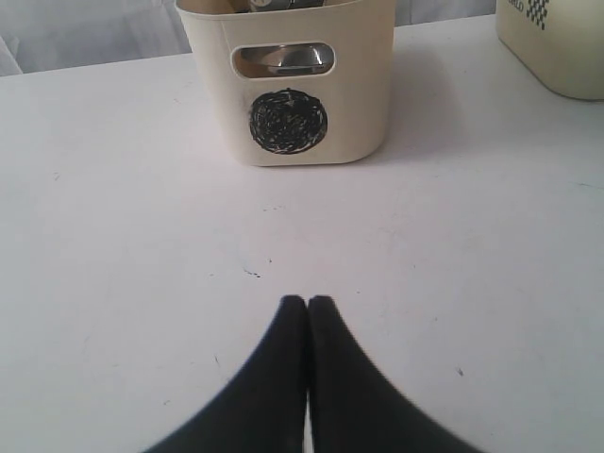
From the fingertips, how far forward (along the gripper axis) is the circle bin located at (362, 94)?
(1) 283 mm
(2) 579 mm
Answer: (1) 283 mm
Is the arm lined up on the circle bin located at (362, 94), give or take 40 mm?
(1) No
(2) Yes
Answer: (1) No
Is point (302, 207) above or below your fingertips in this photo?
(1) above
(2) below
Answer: (1) above
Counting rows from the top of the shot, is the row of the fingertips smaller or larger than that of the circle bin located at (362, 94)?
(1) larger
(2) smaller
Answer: (1) larger
